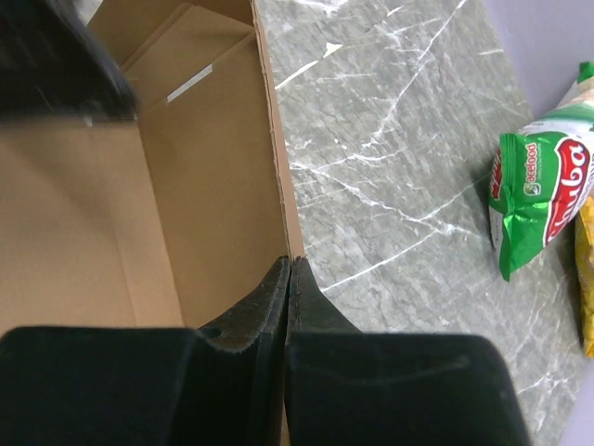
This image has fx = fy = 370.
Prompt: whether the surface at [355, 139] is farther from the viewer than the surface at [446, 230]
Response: no

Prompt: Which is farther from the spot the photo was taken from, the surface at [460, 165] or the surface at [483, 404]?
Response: Looks like the surface at [460, 165].

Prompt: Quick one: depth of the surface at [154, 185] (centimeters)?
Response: About 25.1 cm.

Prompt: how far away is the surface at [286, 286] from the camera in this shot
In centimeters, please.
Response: It's about 11.0 cm away.

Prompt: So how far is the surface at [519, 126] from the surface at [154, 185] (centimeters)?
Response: Straight line: 49.9 cm.

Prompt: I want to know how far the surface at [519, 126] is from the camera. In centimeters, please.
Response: Around 51.5 cm.

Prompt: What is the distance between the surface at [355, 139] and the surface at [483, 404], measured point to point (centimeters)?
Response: Looks like 33.8 cm.

